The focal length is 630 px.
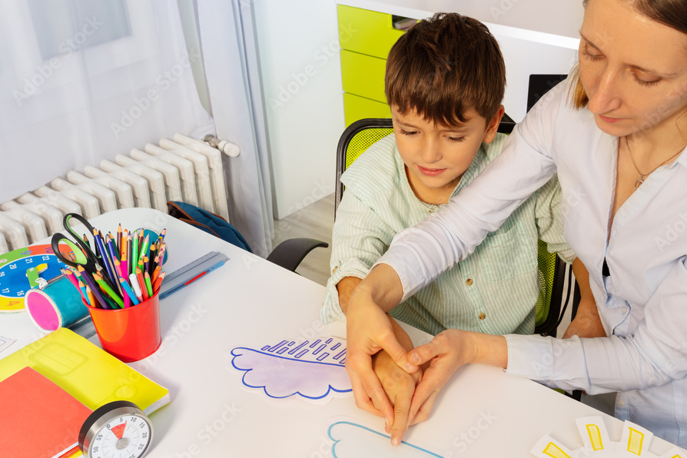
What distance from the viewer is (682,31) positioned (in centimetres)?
73

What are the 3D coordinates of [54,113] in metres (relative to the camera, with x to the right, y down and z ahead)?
(-0.81, -0.33, 1.80)

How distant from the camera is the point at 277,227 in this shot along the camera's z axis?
2.76 meters

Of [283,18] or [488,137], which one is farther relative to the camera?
[283,18]

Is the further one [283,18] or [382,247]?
[283,18]

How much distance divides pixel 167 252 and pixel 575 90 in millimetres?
783

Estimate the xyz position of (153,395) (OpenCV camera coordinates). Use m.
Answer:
(-0.26, 0.22, 0.86)

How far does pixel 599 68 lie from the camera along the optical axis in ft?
2.72

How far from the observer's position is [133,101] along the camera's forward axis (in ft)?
6.46

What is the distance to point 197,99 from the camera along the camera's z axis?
7.02 ft

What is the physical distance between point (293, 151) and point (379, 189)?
158 centimetres

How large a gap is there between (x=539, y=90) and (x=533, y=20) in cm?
39

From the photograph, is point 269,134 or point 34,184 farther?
point 269,134

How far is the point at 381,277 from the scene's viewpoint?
1011 millimetres

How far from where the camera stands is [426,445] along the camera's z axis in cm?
79

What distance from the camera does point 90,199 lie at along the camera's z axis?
1737 mm

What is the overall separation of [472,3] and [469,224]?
142 centimetres

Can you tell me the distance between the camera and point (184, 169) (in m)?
1.96

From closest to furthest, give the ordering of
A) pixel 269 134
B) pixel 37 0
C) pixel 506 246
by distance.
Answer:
1. pixel 506 246
2. pixel 37 0
3. pixel 269 134

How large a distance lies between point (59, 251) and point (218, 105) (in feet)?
4.47

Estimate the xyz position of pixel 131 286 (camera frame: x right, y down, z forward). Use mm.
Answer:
(-300, 81, 907)

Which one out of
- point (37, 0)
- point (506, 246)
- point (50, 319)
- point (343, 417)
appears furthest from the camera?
point (37, 0)

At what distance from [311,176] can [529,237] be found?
1748 millimetres
